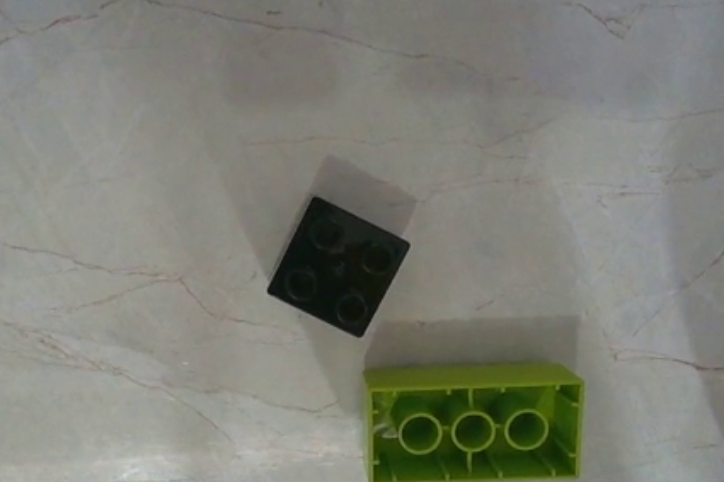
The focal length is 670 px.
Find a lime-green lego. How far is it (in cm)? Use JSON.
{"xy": [474, 421], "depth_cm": 20.8}
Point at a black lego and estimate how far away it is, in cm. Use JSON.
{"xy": [339, 264], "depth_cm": 19.2}
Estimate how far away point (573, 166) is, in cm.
20.5
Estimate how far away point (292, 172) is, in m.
0.21
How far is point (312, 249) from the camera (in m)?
0.19
